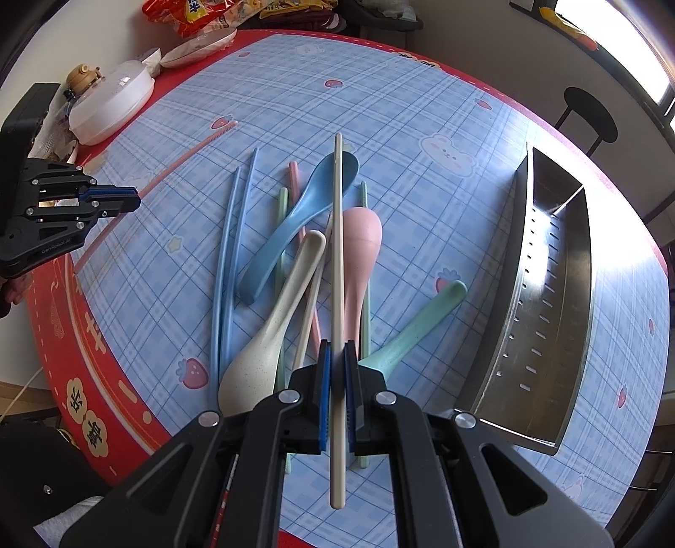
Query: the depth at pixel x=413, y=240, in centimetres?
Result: 20.1 cm, roughly.
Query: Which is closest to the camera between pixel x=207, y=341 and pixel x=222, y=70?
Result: Looks like pixel x=207, y=341.
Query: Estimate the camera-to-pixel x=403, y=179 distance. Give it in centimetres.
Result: 22.2 cm from the camera.
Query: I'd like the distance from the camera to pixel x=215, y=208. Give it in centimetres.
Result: I'd estimate 21.8 cm.
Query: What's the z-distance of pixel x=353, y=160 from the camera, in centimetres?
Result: Somewhere near 20.4 cm.
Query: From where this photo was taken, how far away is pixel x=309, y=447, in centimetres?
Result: About 6.5 cm from the camera.
